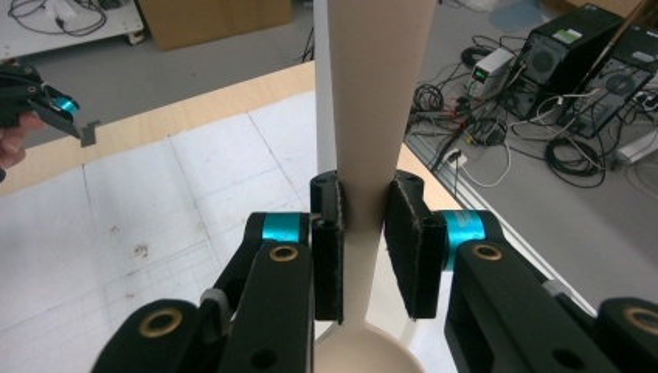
the point at column 425, row 282 distance to camera: 7.9cm.
the point at column 641, row 33 depth from viewpoint: 133.8cm.
the point at column 424, row 78 range from camera: 172.2cm.
